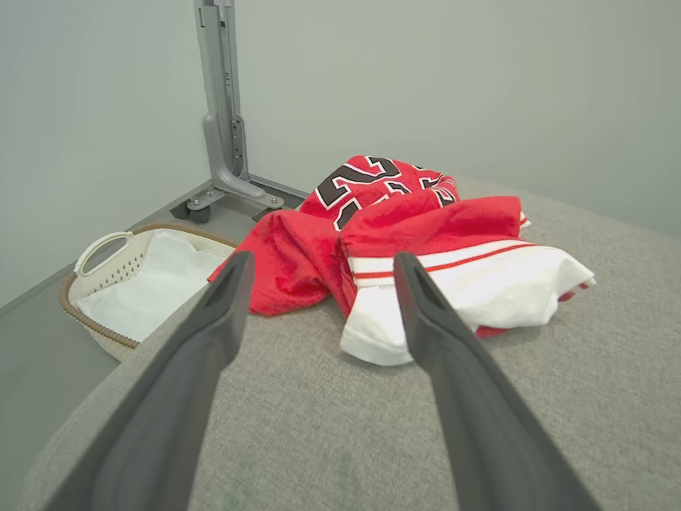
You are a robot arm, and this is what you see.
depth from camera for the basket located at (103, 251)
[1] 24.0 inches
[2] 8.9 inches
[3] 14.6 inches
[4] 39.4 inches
1
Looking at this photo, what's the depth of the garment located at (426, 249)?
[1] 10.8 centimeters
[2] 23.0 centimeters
2
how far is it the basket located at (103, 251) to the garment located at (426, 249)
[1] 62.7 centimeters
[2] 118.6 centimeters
1
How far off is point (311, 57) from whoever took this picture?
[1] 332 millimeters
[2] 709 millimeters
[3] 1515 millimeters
2
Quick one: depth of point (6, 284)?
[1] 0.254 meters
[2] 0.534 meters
2
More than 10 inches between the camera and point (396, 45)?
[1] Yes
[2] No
1
